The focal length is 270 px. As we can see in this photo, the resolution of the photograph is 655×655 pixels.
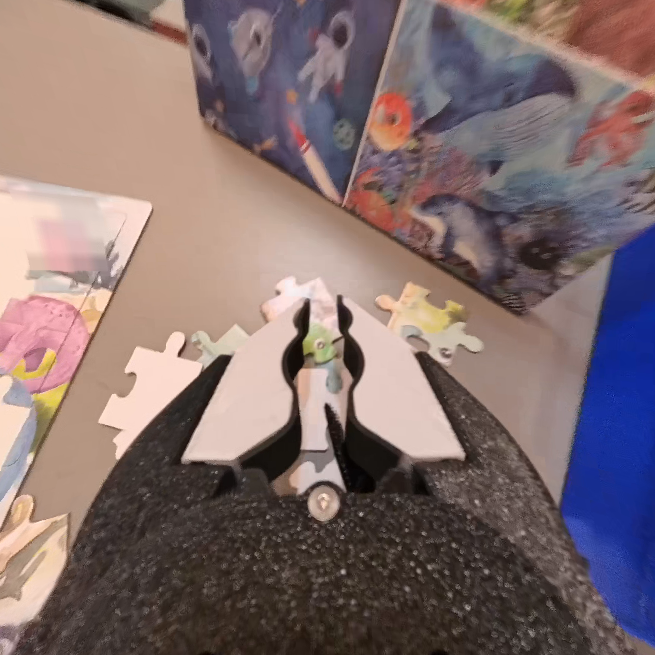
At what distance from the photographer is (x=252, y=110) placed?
20.3cm

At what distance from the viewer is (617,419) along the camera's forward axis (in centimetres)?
14.6

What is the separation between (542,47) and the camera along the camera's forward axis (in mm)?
113

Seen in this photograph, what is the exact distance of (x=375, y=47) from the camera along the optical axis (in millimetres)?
142

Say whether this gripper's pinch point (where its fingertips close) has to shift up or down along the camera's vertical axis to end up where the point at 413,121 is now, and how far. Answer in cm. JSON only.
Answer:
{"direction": "up", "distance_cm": 10.0}

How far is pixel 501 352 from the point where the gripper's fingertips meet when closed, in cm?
12.5

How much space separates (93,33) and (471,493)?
1.519 ft

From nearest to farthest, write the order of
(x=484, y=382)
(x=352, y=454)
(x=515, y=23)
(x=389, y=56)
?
(x=352, y=454)
(x=515, y=23)
(x=389, y=56)
(x=484, y=382)

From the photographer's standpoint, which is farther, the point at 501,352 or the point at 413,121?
the point at 501,352

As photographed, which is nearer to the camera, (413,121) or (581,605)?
(581,605)

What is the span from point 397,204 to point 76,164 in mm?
255

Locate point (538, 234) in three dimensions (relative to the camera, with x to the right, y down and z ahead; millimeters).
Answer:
(118, -52, 154)

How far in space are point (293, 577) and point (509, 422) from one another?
6.84 inches

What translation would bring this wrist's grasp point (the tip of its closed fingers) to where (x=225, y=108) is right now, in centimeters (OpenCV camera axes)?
(-7.9, -15.6, 6.3)

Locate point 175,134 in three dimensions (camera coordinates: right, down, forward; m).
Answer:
(-0.129, -0.164, 0.233)

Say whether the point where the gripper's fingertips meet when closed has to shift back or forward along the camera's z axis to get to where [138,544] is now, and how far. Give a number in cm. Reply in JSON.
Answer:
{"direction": "back", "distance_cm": 10.6}

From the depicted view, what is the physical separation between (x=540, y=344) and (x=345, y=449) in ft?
0.487

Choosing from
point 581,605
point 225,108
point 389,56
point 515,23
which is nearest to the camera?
point 581,605

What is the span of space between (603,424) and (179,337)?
0.836 feet

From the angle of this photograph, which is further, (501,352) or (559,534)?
(501,352)

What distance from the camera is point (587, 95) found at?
114mm

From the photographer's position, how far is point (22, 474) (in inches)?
5.98

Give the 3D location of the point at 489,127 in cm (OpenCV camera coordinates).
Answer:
(8.1, -10.0, 13.8)

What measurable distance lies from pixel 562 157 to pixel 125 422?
0.268m

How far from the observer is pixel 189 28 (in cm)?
18.9

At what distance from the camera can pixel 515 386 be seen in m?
0.176

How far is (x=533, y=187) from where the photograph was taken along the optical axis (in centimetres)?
14.3
